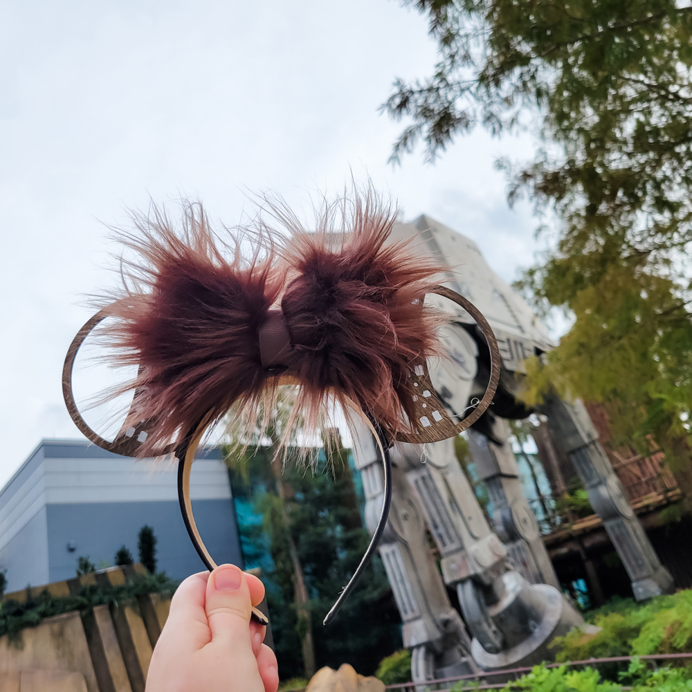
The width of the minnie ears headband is 0.25m.
